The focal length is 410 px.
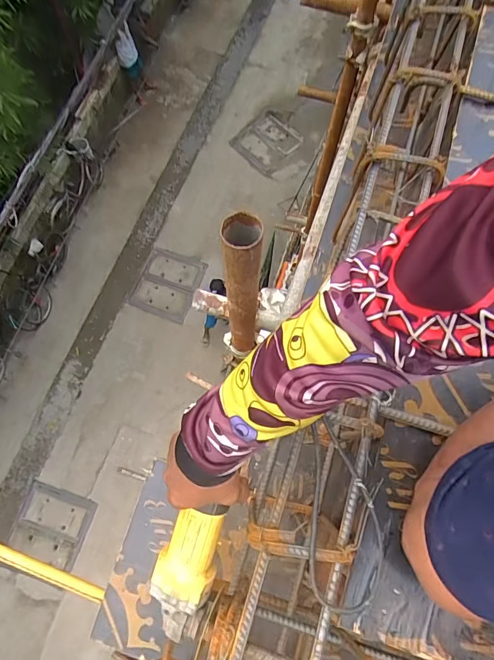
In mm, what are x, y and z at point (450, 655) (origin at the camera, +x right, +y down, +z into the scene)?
(230, 368, 464)

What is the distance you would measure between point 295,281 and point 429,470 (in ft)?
2.089

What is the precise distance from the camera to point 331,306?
0.278 m

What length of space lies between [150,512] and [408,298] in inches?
26.58

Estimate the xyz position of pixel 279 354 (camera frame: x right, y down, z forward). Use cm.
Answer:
(2.5, 1.9, 31.4)

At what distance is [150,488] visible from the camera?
75.4 centimetres

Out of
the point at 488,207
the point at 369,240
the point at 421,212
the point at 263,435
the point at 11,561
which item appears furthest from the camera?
the point at 11,561

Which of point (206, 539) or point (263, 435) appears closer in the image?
point (263, 435)

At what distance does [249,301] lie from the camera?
60.2 cm

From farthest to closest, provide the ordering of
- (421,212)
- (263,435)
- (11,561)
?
(11,561) → (263,435) → (421,212)

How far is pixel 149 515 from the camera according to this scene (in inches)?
29.31

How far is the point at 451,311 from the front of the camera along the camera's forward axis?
21.7cm

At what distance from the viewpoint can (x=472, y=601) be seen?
386 mm

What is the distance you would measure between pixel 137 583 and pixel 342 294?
684mm

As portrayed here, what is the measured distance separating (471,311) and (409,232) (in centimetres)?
6.4

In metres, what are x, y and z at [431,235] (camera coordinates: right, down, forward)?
(0.101, -0.052, 0.226)

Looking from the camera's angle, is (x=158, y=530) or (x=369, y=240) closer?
(x=158, y=530)

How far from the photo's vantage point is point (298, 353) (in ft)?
0.975

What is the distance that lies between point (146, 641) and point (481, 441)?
0.633 meters

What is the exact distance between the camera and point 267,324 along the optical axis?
35.83 inches

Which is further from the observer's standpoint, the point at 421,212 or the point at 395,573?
the point at 395,573

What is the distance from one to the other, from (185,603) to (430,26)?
1311 millimetres

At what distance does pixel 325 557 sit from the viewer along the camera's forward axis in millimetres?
452
